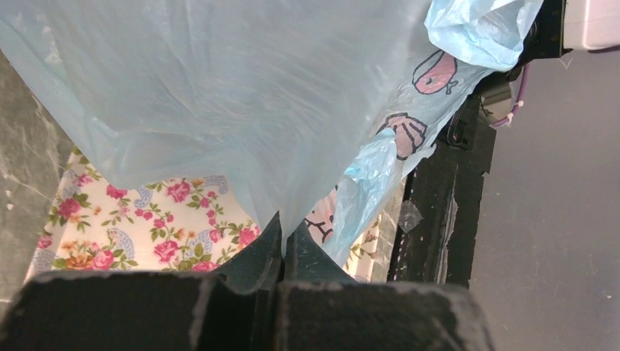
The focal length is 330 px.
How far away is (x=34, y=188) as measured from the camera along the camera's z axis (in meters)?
0.257

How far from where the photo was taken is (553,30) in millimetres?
310

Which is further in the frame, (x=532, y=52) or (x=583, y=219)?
(x=583, y=219)

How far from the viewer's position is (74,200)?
0.264m

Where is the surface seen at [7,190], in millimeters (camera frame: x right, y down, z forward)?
(-236, 12, 250)

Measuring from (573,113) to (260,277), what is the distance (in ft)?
2.166

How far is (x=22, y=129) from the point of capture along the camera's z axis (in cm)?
25.7

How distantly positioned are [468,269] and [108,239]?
409 millimetres

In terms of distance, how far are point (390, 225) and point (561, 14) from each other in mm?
259

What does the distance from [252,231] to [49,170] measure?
0.176 metres

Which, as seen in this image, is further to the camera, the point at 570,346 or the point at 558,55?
the point at 570,346

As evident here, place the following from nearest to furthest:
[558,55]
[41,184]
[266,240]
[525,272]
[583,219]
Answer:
[266,240]
[41,184]
[558,55]
[525,272]
[583,219]

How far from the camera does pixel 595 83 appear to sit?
578 mm

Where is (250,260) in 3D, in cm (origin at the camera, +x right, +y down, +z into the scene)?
(-1.6, 2.3, 8.9)

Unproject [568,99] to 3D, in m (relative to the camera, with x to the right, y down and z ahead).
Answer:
(0.426, -0.125, 0.545)

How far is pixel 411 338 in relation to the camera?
0.100 ft

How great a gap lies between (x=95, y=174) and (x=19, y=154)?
0.056 meters

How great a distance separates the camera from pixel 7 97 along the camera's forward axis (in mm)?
255

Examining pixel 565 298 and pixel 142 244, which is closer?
pixel 142 244

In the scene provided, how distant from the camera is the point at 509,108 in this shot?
0.475 metres

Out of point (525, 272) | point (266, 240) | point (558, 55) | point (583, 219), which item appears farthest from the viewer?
point (583, 219)

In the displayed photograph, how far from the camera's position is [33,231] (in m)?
0.253

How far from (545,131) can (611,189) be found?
0.187 meters
